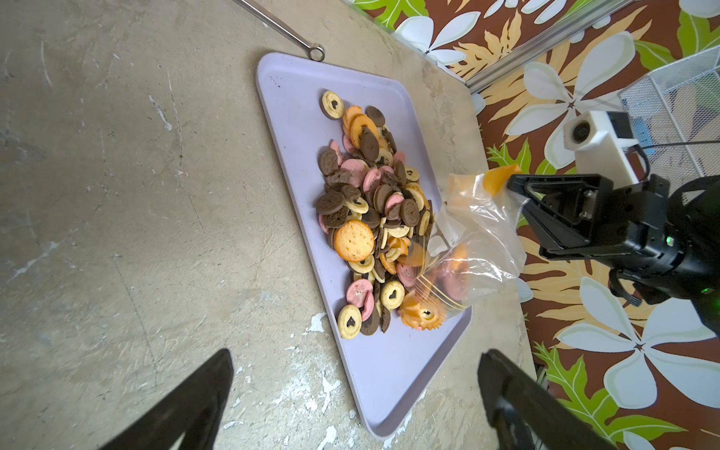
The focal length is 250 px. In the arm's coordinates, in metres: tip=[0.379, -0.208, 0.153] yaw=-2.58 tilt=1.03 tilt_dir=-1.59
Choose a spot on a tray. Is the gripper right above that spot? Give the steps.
Tray: pixel (391, 363)
Going straight down, the gripper lands at: (237, 341)
Offset right in the image ≈ 0.173 m
Offset up in the image ≈ -0.032 m
Image right, in the arm's axes = (cos(yaw), sin(yaw)) = (cos(-2.58), sin(-2.58)) = (-0.846, -0.533)
Image up, in the arm's axes = (-sin(yaw), cos(yaw)) = (0.533, -0.846)
Move = offset right · image right + offset up · image up = 0.173 · (-0.846, -0.533) + (-0.032) · (0.533, -0.846) = (-0.163, -0.065) m
New position = tip + move = (0.379, -0.208) + (-0.163, -0.065) = (0.216, -0.273) m
Distance to move = √((-0.163)² + (-0.065)²) = 0.175 m
Lined up (within 0.02 m)? 0.175 ≥ 0.02, so no
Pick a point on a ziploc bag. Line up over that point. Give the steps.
Ziploc bag: pixel (458, 264)
Going straight down, the gripper lands at: (237, 341)
Offset right in the image ≈ 0.161 m
Offset up in the image ≈ 0.059 m
Image right, in the arm's axes = (cos(yaw), sin(yaw)) = (cos(-2.58), sin(-2.58)) = (-0.846, -0.533)
Image up, in the arm's axes = (-sin(yaw), cos(yaw)) = (0.533, -0.846)
Move = offset right · image right + offset up · image up = 0.161 · (-0.846, -0.533) + 0.059 · (0.533, -0.846) = (-0.105, -0.136) m
New position = tip + move = (0.379, -0.208) + (-0.105, -0.136) = (0.274, -0.344) m
Distance to move = √((-0.105)² + (-0.136)²) = 0.172 m
Lined up already (within 0.02 m)? 0.172 ≥ 0.02, so no
